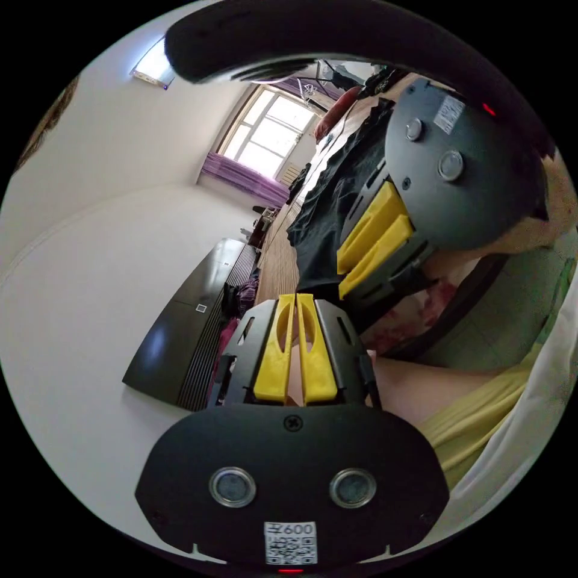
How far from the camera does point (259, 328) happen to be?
0.091m

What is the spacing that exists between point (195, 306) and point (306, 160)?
434.0 cm

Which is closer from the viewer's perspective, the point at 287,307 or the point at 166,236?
the point at 287,307

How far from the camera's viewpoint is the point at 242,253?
7.223 feet

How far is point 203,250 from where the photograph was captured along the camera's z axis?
1902 mm

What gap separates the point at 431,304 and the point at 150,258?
6.655 feet

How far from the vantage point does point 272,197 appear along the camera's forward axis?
3895 millimetres

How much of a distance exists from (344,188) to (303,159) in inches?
174.66

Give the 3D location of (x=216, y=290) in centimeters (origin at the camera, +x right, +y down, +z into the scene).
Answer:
(-69.5, -3.8, 148.6)

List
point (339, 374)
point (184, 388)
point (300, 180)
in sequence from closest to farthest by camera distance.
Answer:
point (339, 374), point (184, 388), point (300, 180)

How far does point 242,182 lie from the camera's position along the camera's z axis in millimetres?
3659

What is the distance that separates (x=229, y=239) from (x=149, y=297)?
151.9 cm

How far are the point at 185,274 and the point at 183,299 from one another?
368 mm

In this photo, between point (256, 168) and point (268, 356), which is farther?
point (256, 168)

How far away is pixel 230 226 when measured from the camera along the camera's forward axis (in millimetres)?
2798

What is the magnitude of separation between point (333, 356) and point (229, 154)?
17.042 ft

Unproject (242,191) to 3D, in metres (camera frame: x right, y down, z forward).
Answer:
(-1.288, -2.698, 3.890)

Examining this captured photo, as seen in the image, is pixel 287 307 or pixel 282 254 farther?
pixel 282 254

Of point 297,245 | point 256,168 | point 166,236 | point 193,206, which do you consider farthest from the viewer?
point 256,168

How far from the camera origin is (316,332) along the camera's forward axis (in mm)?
91

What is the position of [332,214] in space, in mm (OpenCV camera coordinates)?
(112, -221, 429)

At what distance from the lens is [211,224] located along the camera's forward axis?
2480mm

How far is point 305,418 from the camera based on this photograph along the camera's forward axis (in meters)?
0.047
